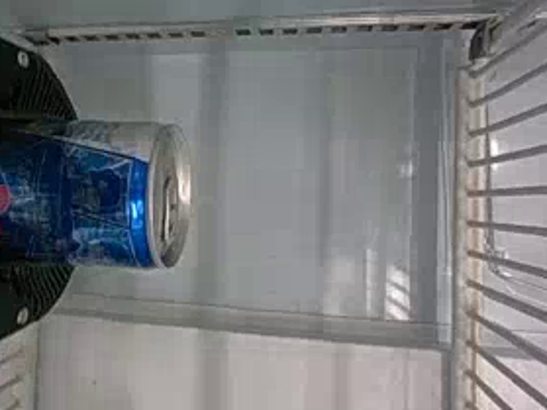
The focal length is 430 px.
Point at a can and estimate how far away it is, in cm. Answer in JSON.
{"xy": [71, 193], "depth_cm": 13.2}
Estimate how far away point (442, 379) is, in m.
0.248
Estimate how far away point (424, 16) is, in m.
0.229
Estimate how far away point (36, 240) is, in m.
0.136
